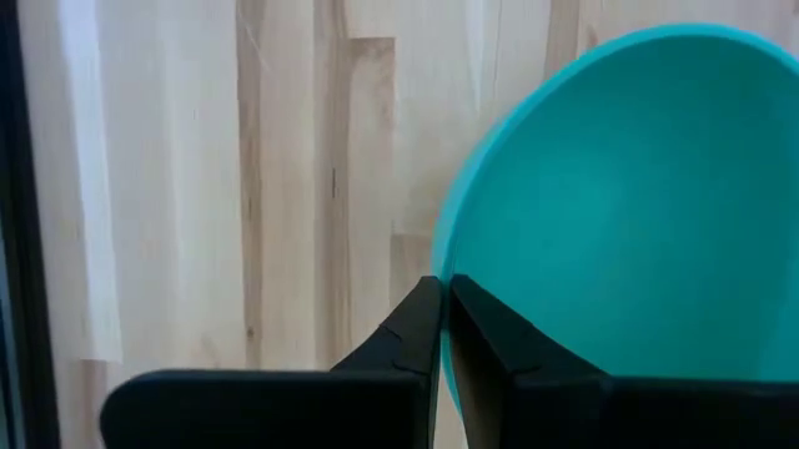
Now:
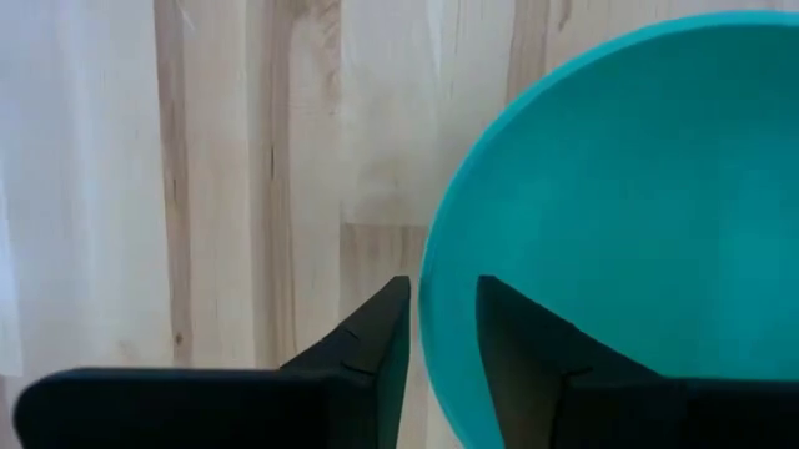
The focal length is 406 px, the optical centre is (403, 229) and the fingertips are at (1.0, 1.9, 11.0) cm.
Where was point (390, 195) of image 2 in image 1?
[433, 210]
